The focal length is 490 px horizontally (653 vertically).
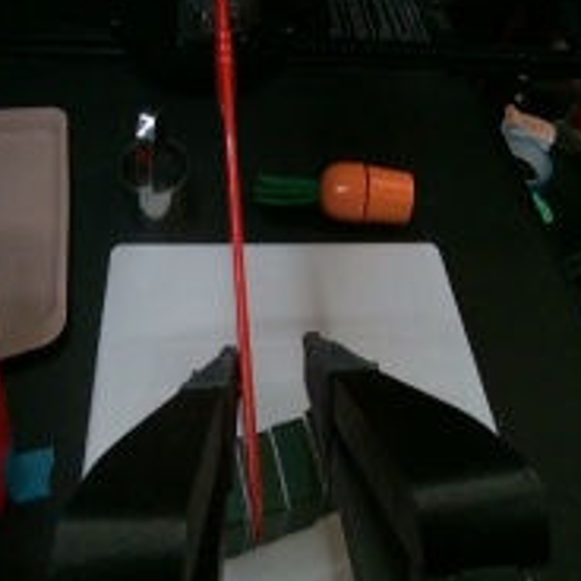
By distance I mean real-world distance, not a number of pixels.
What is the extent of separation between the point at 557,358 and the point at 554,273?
0.245ft

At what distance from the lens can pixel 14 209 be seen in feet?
1.292

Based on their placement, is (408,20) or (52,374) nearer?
(52,374)

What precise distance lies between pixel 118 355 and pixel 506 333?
0.298 meters

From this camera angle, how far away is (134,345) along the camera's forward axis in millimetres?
341

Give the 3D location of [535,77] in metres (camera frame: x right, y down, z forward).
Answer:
(0.315, -0.206, 0.641)

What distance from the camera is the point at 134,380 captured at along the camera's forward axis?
32.7 cm

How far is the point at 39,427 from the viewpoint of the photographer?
30.4cm

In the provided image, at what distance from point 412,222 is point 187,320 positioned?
0.708 ft

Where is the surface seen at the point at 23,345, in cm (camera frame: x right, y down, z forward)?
(-18.4, 2.9, 32.4)

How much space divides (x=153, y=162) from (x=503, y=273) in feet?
0.992

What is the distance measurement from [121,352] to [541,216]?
39.5 centimetres

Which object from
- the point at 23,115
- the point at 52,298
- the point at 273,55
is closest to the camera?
the point at 52,298

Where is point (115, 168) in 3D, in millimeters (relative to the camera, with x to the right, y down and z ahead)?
(-160, -83, 437)

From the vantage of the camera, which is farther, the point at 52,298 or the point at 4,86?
the point at 4,86

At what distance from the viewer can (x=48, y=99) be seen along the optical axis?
1.566ft

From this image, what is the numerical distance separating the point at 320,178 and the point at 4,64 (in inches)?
13.79

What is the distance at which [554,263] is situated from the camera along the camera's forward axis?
0.444 m

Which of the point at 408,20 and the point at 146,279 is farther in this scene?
the point at 408,20

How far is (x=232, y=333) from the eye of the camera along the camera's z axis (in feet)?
1.174

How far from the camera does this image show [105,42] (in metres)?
0.531

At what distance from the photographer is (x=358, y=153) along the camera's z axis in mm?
492

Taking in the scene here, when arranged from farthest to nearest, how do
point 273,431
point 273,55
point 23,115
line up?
1. point 273,55
2. point 23,115
3. point 273,431
